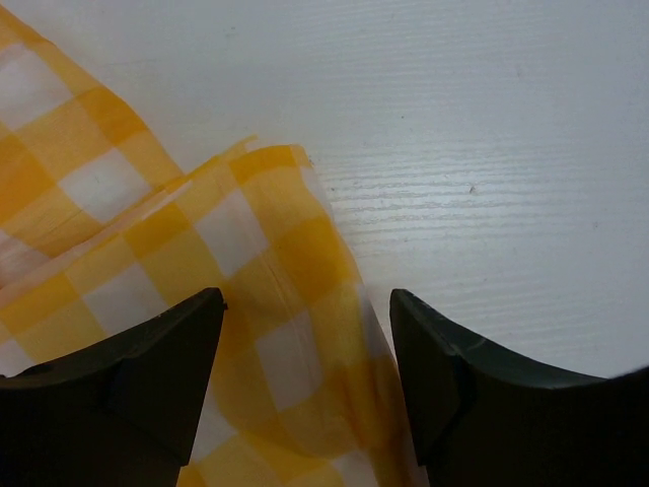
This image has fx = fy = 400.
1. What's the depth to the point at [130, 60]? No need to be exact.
~18 centimeters.
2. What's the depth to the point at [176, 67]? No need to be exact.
~18 centimeters.
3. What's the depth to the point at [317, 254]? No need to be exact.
~14 centimeters.
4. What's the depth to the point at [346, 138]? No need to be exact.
~18 centimeters.
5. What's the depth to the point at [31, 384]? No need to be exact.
~5 centimeters.
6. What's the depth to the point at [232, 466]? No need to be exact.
~15 centimeters.
